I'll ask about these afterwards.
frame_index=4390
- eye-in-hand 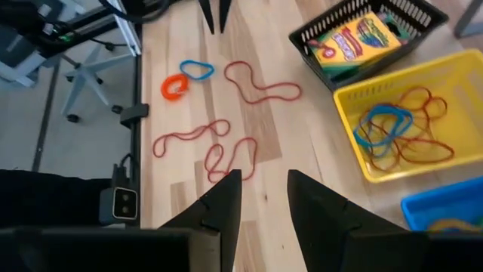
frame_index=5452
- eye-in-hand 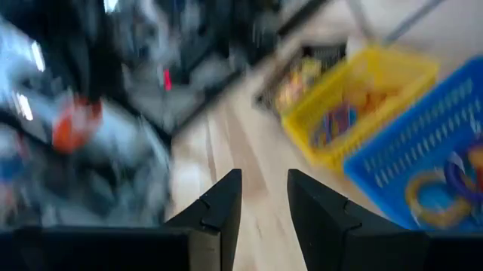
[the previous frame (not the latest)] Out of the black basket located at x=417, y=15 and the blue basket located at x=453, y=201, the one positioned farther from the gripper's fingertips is the black basket.
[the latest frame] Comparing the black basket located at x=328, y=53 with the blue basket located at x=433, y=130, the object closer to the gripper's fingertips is the blue basket.
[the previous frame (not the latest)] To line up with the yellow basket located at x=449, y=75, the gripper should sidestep right.
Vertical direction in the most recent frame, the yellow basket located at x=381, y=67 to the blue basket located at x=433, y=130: down.
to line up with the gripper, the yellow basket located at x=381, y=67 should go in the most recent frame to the left.
